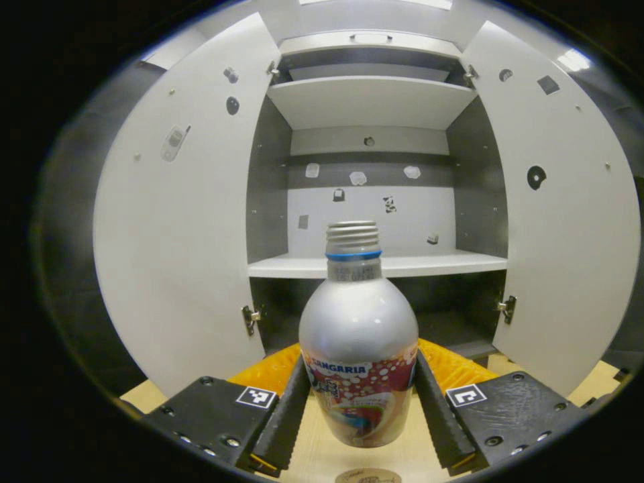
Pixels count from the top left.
Euclidean distance the upright bottle at <359, 349> to the spot at pixel <316, 388> (cm) ... 4.9
distance camera to the upright bottle at <359, 349> (cm) ... 7.8
the spot at pixel <266, 292> depth from viewpoint (cm) ... 40.0
the spot at pixel <186, 219> depth (from camera) (cm) ... 20.3
distant one of the spot at pixel <316, 388>, the spot at pixel <396, 192> ... spot at pixel <396, 192>
the spot at pixel <457, 141> vs the spot at pixel <276, 91> closest ... spot at pixel <276, 91>
